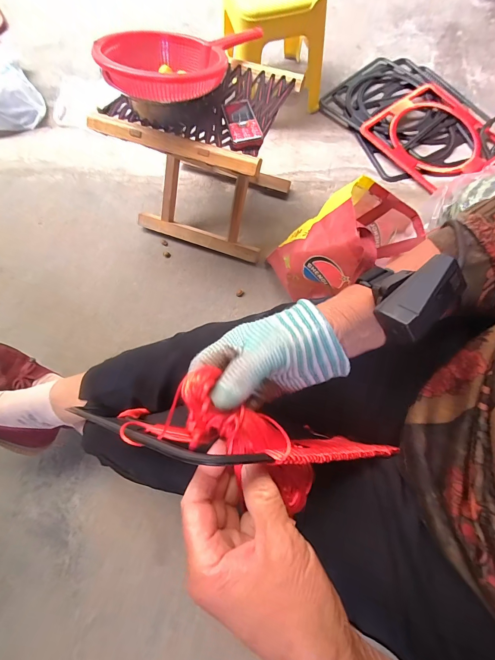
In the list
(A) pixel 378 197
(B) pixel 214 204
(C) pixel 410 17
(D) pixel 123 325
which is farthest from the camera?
(C) pixel 410 17

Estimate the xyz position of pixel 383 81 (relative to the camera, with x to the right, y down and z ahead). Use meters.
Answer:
(0.439, -0.804, 1.016)

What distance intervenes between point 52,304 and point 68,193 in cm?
34.8

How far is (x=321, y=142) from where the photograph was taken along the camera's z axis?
38.26 inches

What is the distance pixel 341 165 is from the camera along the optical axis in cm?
93.6

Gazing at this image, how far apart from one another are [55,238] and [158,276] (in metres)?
0.307

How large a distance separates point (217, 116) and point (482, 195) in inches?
23.25

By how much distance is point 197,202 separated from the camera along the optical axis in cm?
89.5

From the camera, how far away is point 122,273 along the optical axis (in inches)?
32.03

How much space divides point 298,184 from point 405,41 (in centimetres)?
69.7

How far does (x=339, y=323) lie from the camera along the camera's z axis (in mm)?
254

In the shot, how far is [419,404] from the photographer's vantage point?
27.3 centimetres

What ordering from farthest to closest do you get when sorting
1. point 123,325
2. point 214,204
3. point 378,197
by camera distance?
point 214,204, point 123,325, point 378,197

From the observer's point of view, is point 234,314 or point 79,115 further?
point 79,115

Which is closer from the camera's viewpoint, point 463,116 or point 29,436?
point 29,436

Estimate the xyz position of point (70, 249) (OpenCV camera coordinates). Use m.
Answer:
(-0.471, -0.213, 0.834)

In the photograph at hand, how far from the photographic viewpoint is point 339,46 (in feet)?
3.506

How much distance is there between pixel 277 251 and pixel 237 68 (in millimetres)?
369

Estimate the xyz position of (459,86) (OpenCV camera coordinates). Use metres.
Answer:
(0.676, -0.778, 1.002)

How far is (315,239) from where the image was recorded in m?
0.613

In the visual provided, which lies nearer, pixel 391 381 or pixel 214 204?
pixel 391 381

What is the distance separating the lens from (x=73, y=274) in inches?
31.71

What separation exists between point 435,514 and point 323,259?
45.3cm
